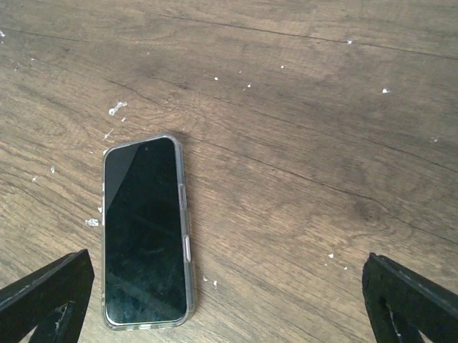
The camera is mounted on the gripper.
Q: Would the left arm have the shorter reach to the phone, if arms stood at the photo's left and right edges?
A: Yes
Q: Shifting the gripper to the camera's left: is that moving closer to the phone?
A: Yes
